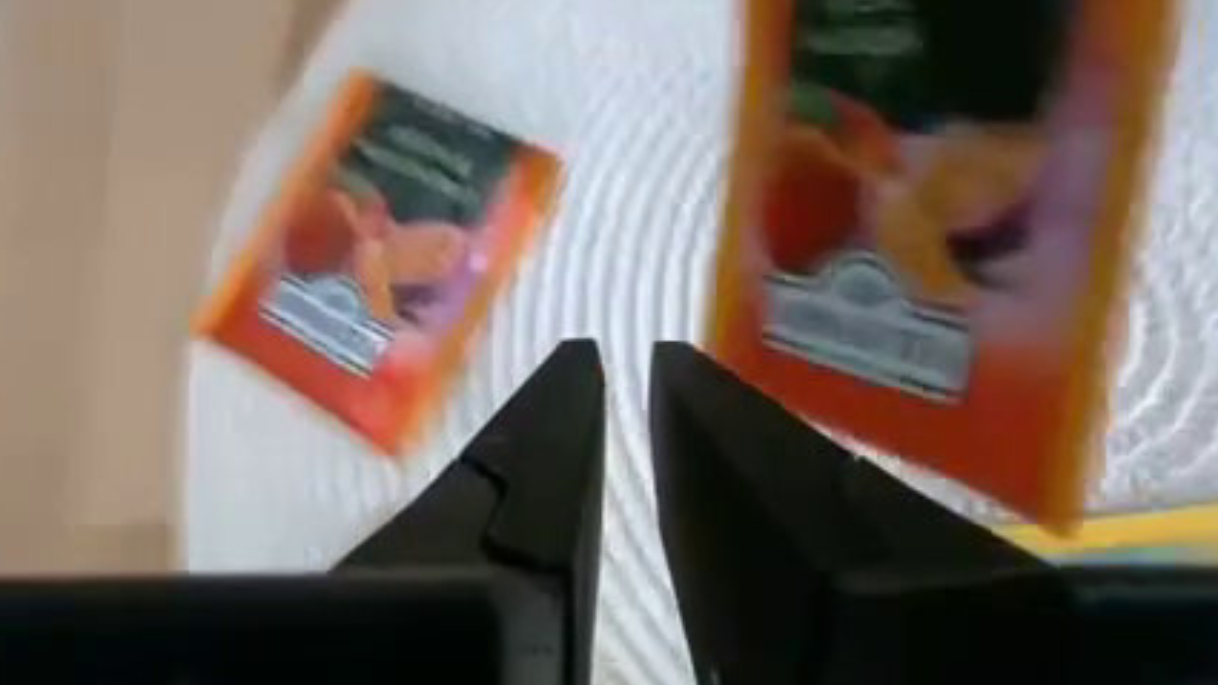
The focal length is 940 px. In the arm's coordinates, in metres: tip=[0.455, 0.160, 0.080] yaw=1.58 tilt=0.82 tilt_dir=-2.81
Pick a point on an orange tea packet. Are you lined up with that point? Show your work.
Orange tea packet: at (402, 219)
Spot straight below the gripper: (737, 472)
Error right in the image ≈ -0.071 m
Error up in the image ≈ 0.060 m
Image right, in the arm's axes = (cos(yaw), sin(yaw)) = (cos(1.58), sin(1.58)) = (-0.009, 1.000)
Image up, in the arm's axes = (-sin(yaw), cos(yaw)) = (-1.000, -0.009)
Move = error right · image right + error up · image up = -0.071 · (-0.009, 1.000) + 0.060 · (-1.000, -0.009) = (-0.059, -0.072) m
Goal = tip + move = (0.455, 0.160) + (-0.059, -0.072) = (0.396, 0.088) m
Distance to move = √((-0.059)² + (-0.072)²) = 0.093 m
Lined up (within 0.02 m)? 0.093 ≥ 0.02, so no
